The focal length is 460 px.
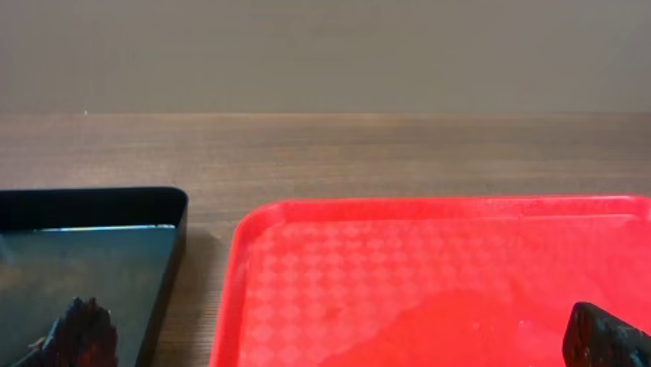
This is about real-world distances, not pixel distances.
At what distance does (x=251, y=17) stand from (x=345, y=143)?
18.8 centimetres

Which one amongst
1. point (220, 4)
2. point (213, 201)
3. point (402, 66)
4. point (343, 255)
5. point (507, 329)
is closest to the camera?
point (507, 329)

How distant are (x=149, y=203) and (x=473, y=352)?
0.269m

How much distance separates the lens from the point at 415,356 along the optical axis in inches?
11.29

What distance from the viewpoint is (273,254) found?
36.6 cm

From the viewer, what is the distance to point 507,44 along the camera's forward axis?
0.573 metres

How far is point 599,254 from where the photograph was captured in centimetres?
36.9

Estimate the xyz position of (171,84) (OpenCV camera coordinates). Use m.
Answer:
(-0.195, -0.126, 0.579)

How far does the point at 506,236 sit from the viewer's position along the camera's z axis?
1.270 ft

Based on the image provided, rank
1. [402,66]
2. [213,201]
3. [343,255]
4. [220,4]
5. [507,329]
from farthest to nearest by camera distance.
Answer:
[402,66] > [220,4] > [213,201] > [343,255] > [507,329]

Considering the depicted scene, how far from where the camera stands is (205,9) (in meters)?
0.531

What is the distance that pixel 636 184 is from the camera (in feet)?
1.530

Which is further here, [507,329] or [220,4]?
[220,4]

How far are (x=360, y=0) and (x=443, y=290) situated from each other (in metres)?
0.361

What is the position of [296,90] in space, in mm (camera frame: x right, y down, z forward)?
(-38, -122, 592)

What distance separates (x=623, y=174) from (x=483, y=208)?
0.198m

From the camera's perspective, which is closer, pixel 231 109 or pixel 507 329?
pixel 507 329

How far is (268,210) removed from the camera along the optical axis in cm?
39.5

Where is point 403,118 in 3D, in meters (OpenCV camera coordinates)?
(0.105, -0.087, 0.600)

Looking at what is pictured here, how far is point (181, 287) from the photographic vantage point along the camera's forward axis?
0.336 m

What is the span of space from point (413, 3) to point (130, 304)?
44.4cm

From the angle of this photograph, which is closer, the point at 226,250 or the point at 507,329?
the point at 507,329

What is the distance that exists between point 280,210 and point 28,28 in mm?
395
